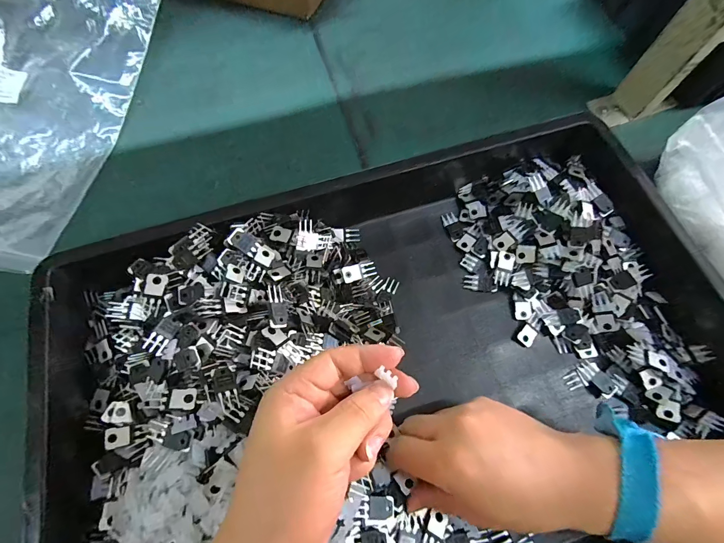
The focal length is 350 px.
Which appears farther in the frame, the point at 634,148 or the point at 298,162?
the point at 634,148

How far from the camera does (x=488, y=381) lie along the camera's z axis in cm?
32.5

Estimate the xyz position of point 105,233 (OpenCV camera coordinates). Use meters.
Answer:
(-0.272, -0.040, 0.367)

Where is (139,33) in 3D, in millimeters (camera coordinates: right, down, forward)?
(-303, -324, 473)

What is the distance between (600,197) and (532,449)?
250 millimetres

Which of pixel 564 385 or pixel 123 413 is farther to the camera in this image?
pixel 564 385

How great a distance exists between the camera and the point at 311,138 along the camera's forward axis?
43.8 centimetres

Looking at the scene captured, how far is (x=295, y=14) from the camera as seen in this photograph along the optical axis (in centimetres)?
51.8

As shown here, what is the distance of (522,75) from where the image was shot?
459mm

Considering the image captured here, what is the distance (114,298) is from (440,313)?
1.021 ft

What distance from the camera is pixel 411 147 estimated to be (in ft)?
1.433

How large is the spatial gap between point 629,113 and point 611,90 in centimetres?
4.2

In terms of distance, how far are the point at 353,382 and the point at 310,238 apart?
0.514 feet

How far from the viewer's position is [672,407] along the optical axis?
30.0cm

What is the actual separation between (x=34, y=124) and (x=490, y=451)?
0.623 metres

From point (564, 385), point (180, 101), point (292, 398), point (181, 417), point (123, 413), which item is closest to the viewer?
point (292, 398)

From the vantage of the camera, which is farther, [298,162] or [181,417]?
[298,162]

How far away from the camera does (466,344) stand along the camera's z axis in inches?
13.34

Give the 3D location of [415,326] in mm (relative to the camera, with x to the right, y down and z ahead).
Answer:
(52, 54, 337)

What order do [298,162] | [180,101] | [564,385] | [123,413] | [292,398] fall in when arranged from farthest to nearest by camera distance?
[180,101]
[298,162]
[564,385]
[123,413]
[292,398]

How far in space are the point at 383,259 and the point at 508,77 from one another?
0.310 meters

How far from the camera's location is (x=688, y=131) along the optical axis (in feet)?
1.098

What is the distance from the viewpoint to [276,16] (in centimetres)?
51.5
